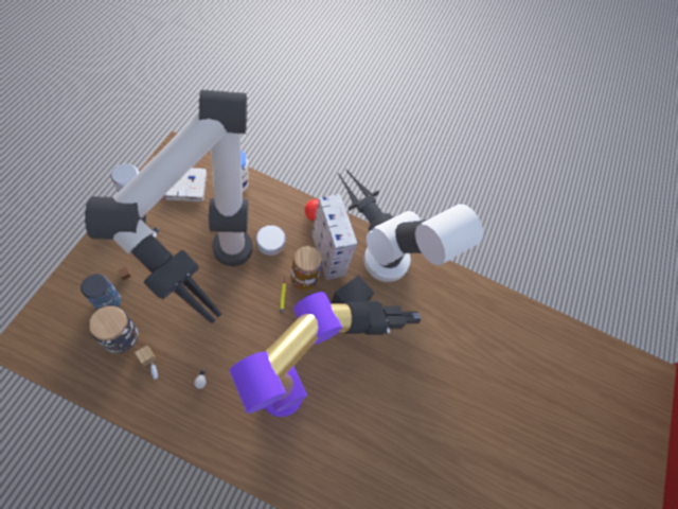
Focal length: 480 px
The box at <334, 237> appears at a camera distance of 1.24 metres.
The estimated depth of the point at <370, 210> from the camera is 1.38 metres.
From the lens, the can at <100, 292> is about 1.18 metres away.
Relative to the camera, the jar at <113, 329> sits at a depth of 1.15 metres.
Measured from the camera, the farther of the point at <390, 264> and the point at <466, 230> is the point at <390, 264>.
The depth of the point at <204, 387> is 1.23 metres.
